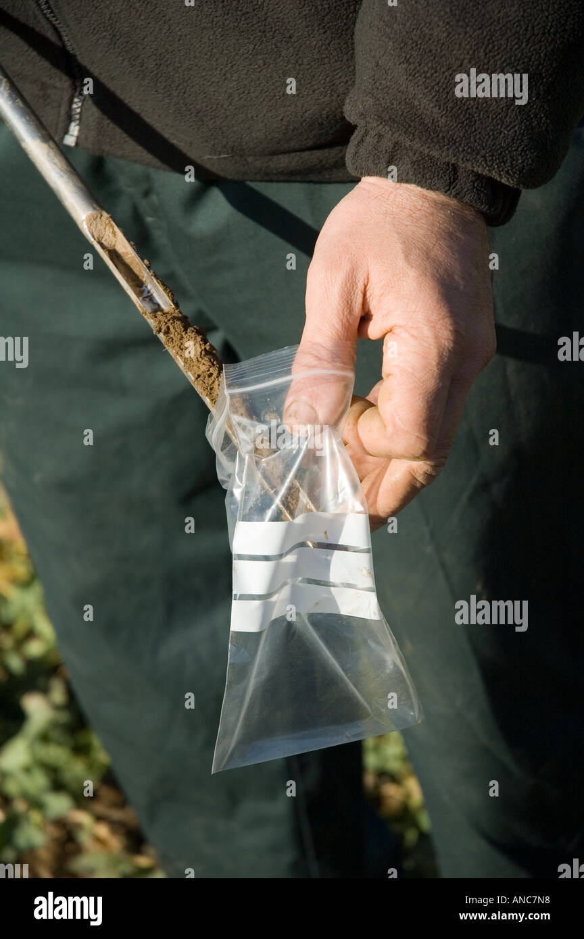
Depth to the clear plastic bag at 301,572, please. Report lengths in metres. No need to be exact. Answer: 0.51 m
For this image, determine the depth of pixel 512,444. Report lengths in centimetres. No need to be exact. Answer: 62 cm
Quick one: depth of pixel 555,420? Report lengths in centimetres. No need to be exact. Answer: 62 cm
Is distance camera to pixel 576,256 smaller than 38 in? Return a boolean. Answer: True
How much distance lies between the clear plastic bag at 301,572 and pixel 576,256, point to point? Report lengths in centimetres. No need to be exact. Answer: 22 cm
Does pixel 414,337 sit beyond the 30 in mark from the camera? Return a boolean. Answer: False
